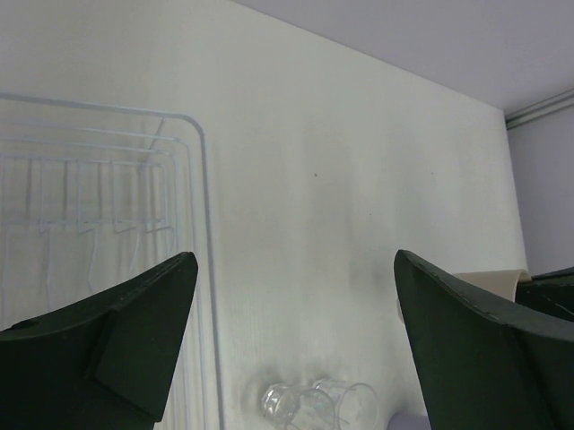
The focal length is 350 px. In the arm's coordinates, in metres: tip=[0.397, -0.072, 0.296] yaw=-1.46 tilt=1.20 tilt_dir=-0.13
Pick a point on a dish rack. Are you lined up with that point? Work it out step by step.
Dish rack: at (104, 197)
Spot straight below the gripper: (165, 291)
Error right in the picture ~ -0.073 m
Error up in the picture ~ 0.095 m
Picture right, in the arm's axes = (cos(yaw), sin(yaw)) = (cos(-1.46), sin(-1.46)) = (0.111, -0.994)
Picture up, in the arm's axes = (-sin(yaw), cos(yaw)) = (0.994, 0.111)
Move = error right * picture right + error up * picture up = -0.073 * (0.111, -0.994) + 0.095 * (0.994, 0.111) = (0.086, 0.083) m
Goal = tip + move = (0.397, -0.072) + (0.086, 0.083) = (0.483, 0.011) m
Distance to move = sqrt(0.086**2 + 0.083**2) = 0.120 m
Lined up (within 0.02 m)? 0.120 >= 0.02, so no
